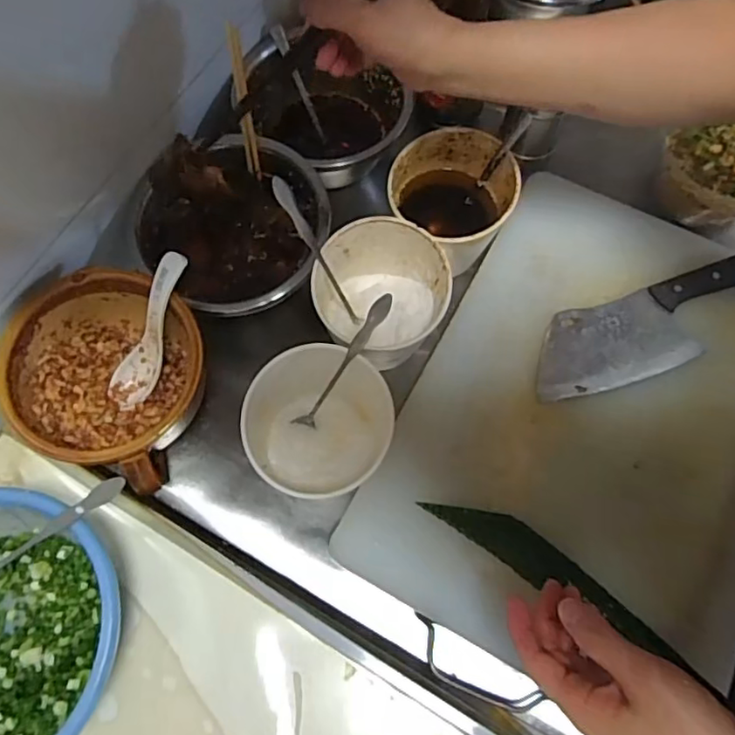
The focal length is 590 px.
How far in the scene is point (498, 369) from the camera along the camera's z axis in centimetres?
53.3

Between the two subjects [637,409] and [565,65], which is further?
[637,409]

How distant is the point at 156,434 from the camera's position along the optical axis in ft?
1.412

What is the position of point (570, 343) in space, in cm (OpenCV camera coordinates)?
(18.4, -2.2, 53.7)

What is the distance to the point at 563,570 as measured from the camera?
0.454m

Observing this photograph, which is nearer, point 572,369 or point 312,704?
point 312,704

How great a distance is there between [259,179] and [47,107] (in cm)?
19.2

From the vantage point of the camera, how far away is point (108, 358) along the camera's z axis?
50.3 cm

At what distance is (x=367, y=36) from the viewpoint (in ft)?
1.275

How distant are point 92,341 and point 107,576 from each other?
0.698 feet

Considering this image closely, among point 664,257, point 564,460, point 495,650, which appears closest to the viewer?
point 495,650

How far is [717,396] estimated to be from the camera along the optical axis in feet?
1.715

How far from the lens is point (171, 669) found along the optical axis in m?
0.417

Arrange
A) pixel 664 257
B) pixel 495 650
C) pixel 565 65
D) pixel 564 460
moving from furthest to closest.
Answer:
pixel 664 257 > pixel 564 460 > pixel 495 650 > pixel 565 65

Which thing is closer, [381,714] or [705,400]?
[381,714]

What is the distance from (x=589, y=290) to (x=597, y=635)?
1.079 feet

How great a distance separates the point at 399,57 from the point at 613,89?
5.60 inches

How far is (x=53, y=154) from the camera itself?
1.422ft

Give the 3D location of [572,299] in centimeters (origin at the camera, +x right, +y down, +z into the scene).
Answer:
(19.4, -6.5, 55.9)

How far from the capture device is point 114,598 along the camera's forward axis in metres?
0.380

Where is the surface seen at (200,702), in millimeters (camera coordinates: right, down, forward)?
(-114, 227, 410)

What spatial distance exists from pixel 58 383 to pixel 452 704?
382mm

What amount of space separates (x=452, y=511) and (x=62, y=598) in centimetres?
28.6
